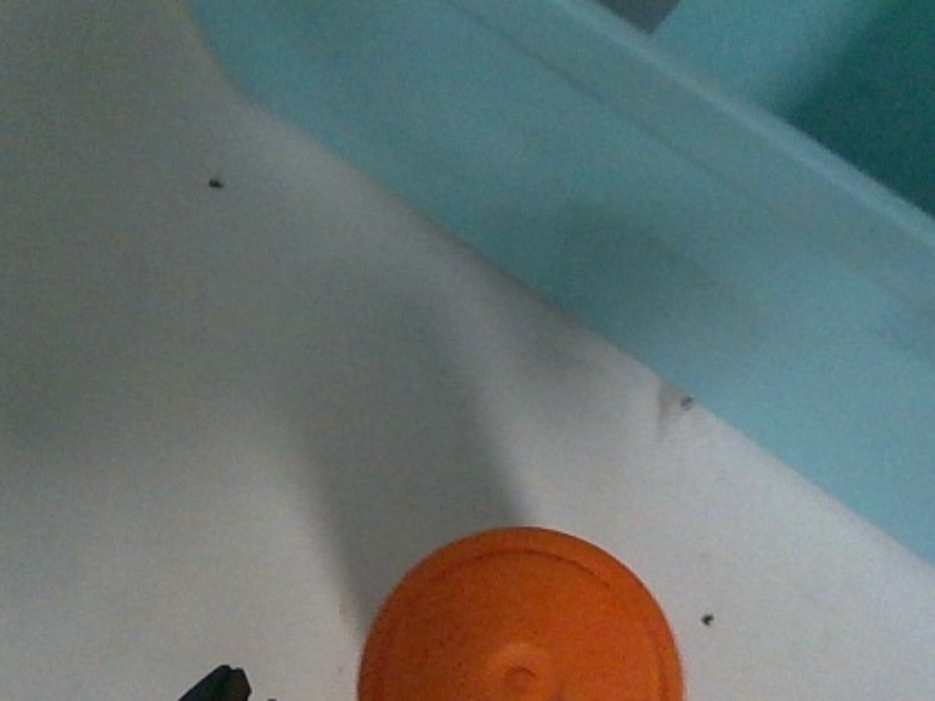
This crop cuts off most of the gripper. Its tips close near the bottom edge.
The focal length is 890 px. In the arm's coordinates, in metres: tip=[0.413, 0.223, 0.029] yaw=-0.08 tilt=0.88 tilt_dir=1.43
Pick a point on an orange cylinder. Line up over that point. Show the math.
Orange cylinder: pixel (521, 690)
Where the gripper would land: (544, 699)
Offset right in the picture ≈ -0.003 m
Offset up in the picture ≈ 0.001 m
Picture right, in the arm's axes = (cos(yaw), sin(yaw)) = (cos(-0.08), sin(-0.08)) = (0.997, -0.080)
Picture up, in the arm's axes = (-sin(yaw), cos(yaw)) = (0.080, 0.997)
Move = offset right × picture right + offset up × picture up = -0.003 × (0.997, -0.080) + 0.001 × (0.080, 0.997) = (-0.003, 0.001) m
Goal = tip + move = (0.413, 0.223) + (-0.003, 0.001) = (0.410, 0.224) m
Length of the move = √((-0.003)² + 0.001²) = 0.003 m
Already lined up (within 0.02 m)? 0.003 < 0.02, so yes
